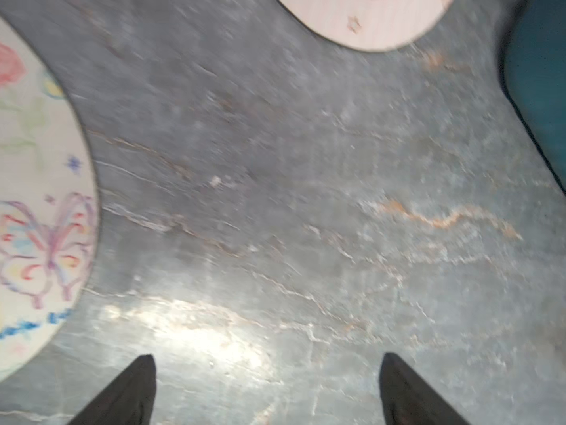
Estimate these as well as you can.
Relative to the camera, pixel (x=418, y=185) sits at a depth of 21.3 centimetres.
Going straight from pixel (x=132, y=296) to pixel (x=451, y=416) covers 14.5 centimetres.
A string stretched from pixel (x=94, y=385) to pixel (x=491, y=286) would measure 32.7 centimetres.
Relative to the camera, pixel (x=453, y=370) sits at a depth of 26.0 centimetres.
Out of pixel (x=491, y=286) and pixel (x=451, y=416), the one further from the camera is pixel (x=491, y=286).
